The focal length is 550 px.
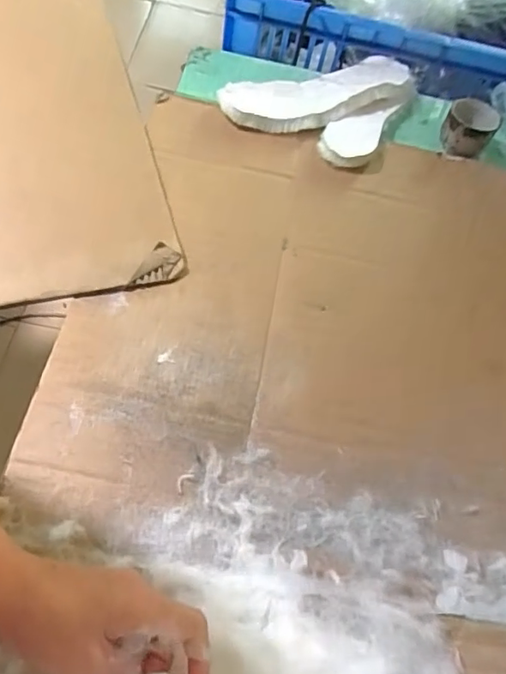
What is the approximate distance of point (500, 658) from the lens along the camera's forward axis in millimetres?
353

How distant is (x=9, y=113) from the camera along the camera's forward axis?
687 mm

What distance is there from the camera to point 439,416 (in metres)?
0.50

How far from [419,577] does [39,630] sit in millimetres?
275

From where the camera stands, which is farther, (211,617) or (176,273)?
(176,273)

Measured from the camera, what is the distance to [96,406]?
46.1cm

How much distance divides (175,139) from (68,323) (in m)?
0.28

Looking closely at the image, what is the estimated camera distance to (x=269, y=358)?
20.12 inches

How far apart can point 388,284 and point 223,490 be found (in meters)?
0.28

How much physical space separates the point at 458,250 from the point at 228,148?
28.9 cm

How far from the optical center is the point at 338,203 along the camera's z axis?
63.5 cm

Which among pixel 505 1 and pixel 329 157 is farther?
pixel 505 1

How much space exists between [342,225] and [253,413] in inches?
9.86

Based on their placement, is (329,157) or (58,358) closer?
(58,358)

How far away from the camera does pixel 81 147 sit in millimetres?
658

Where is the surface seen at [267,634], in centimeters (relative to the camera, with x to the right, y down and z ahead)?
(1.0, 20.1, 36.0)

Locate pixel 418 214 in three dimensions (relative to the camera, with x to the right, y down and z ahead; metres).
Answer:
(0.182, -0.135, 0.622)

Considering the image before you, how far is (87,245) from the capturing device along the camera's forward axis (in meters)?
0.55

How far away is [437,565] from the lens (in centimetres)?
41.5

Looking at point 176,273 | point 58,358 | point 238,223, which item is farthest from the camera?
point 238,223

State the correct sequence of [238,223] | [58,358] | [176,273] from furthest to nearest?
[238,223] → [176,273] → [58,358]

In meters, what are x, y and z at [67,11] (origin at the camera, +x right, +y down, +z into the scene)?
(-0.237, -0.413, 0.709)

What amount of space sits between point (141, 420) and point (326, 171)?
0.38 meters
